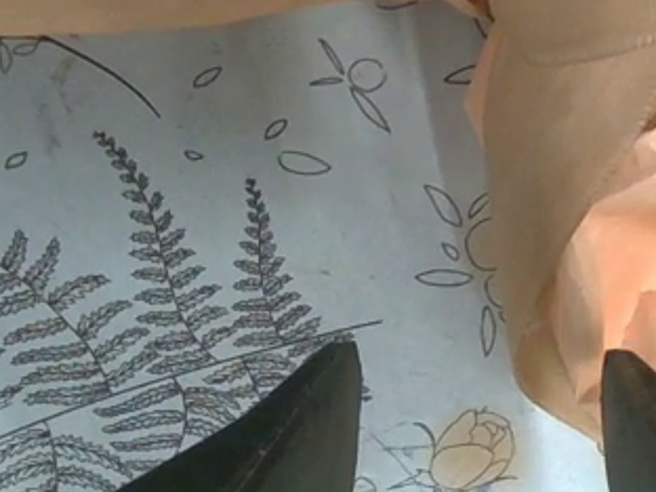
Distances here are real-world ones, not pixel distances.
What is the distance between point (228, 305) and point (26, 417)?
43 mm

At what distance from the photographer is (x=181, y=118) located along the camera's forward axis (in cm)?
17.5

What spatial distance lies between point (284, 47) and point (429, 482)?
0.300 ft

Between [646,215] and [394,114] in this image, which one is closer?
[646,215]

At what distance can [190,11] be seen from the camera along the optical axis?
140 millimetres

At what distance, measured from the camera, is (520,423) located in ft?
0.604

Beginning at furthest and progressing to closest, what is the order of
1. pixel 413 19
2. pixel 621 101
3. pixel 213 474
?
1. pixel 413 19
2. pixel 621 101
3. pixel 213 474

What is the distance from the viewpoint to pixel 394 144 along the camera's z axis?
0.579 feet

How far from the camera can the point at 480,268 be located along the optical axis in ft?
0.591

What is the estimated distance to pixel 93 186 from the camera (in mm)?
177

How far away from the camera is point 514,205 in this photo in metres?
0.139

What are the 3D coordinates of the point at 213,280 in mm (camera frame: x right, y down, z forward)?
(-21, 7, 179)

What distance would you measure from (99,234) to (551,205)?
3.43 inches

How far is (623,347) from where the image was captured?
144 mm

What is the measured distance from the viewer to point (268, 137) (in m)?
0.176

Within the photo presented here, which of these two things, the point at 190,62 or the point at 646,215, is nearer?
the point at 646,215

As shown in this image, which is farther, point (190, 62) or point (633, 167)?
point (190, 62)

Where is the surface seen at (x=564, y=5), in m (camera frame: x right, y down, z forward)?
(0.027, -0.028, 0.101)

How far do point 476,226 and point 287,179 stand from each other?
3.8 cm

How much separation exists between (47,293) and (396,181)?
68 mm

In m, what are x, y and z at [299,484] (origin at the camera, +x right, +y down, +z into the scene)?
(-0.003, 0.026, 0.101)

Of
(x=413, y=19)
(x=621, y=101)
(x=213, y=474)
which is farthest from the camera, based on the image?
(x=413, y=19)

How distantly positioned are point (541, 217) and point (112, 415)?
9.4 centimetres
